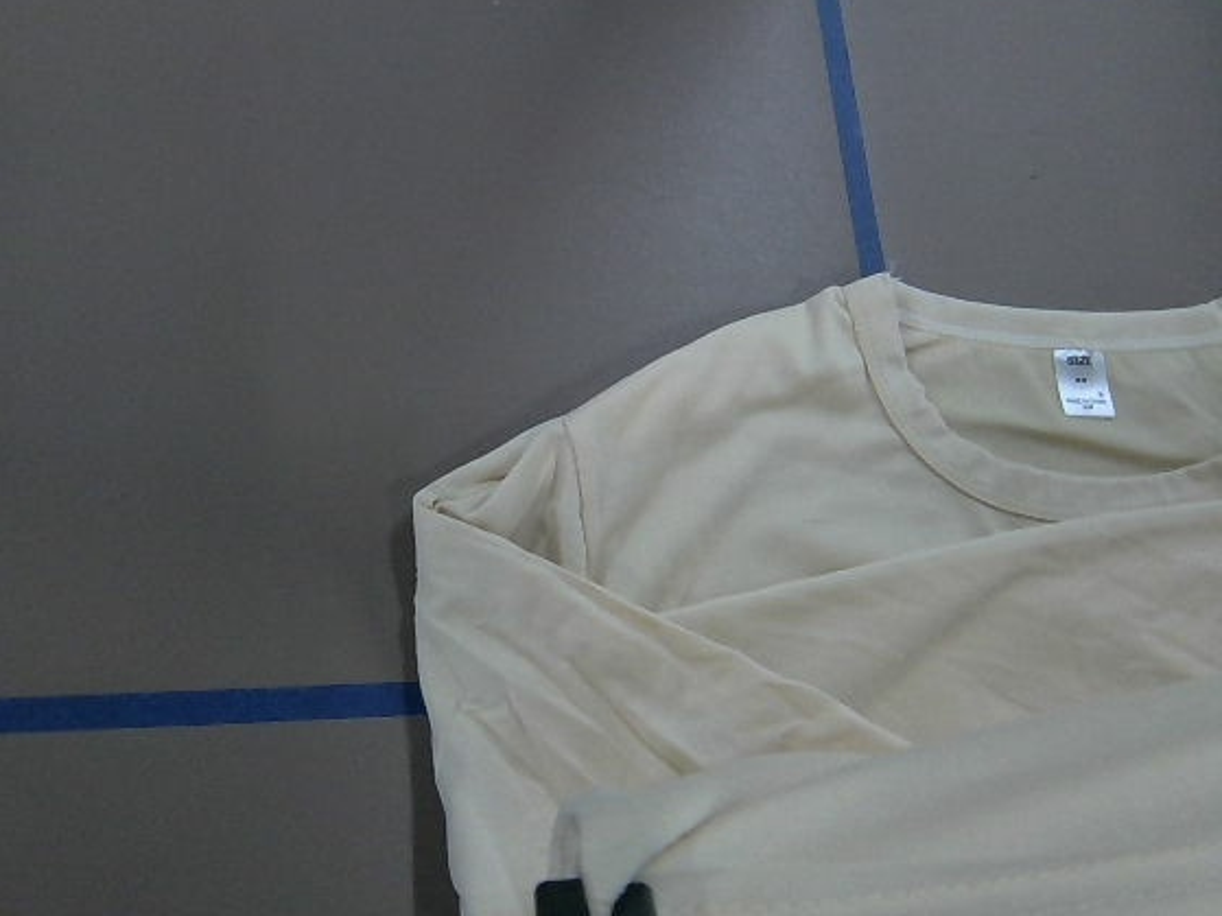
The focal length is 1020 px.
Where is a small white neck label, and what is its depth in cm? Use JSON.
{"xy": [1083, 381], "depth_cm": 37.4}
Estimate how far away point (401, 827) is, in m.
0.30
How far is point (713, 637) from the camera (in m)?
0.33
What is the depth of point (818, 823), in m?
0.22
